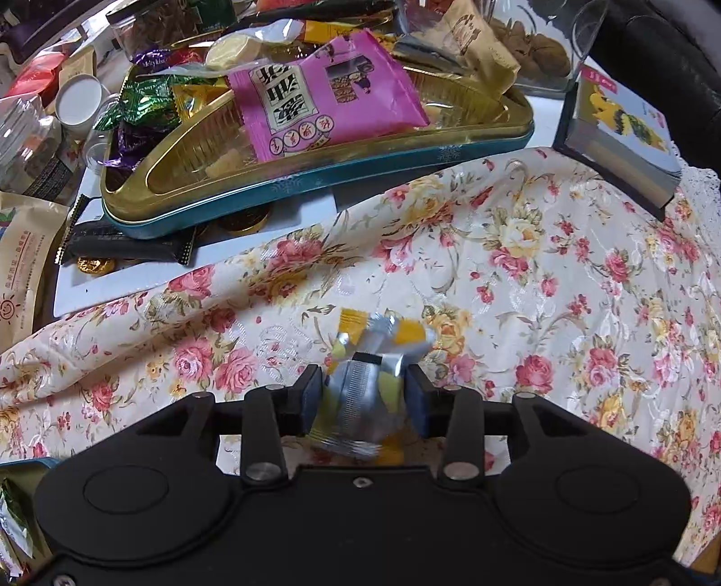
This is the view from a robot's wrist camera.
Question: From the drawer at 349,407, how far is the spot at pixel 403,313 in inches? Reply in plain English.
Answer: I can't find the drawer in this picture.

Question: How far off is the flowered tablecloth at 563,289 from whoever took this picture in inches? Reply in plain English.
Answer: The flowered tablecloth at 563,289 sits 7.3 inches from the camera.

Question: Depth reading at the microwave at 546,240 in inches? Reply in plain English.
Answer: There isn't a microwave in this view.

